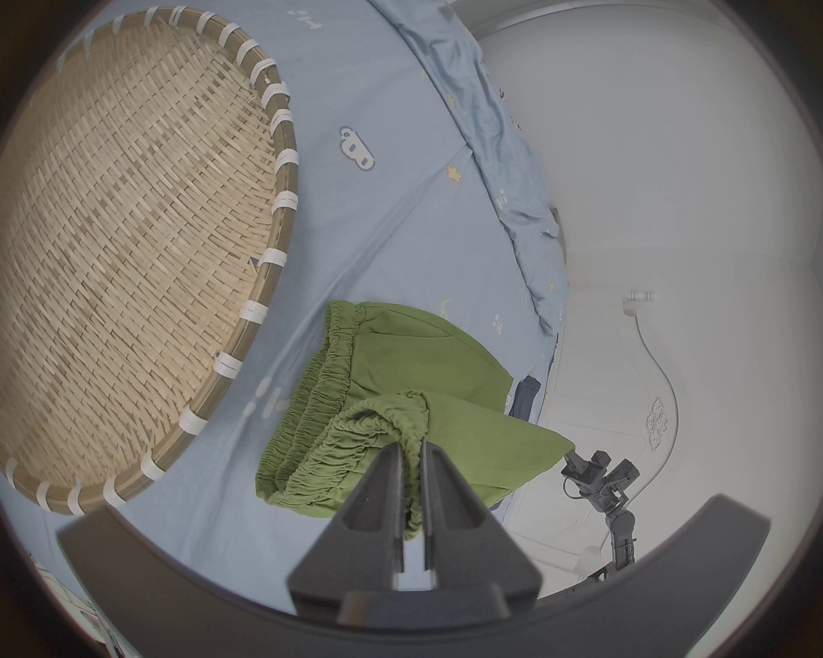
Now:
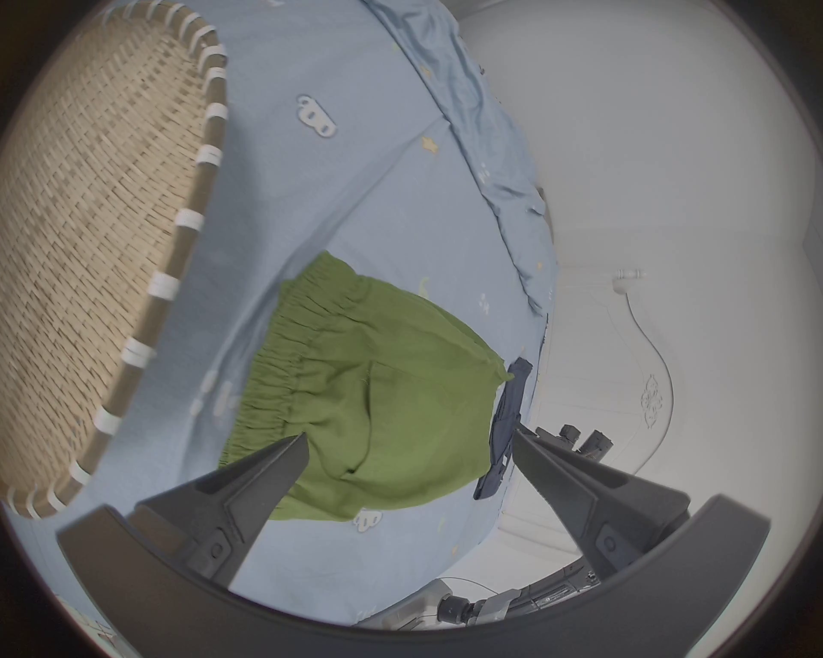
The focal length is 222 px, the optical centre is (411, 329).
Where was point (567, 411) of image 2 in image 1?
[573, 430]
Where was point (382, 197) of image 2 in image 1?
[413, 227]
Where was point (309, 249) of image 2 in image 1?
[352, 275]
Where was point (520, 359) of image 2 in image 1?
[529, 377]
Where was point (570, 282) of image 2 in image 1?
[580, 303]
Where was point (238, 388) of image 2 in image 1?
[286, 394]
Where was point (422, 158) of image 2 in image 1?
[447, 188]
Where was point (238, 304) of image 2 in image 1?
[291, 321]
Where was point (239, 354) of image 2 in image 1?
[289, 364]
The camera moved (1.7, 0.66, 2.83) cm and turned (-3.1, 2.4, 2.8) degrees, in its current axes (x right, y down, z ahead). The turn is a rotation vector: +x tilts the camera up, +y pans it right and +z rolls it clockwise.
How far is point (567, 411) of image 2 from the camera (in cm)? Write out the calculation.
Same point in image 1: (573, 430)
Lens distortion: too large to triangulate
Estimated depth ~ 83.1 cm
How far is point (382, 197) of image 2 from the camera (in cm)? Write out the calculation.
Same point in image 1: (413, 227)
Lens distortion: too large to triangulate
Estimated depth ~ 21.9 cm
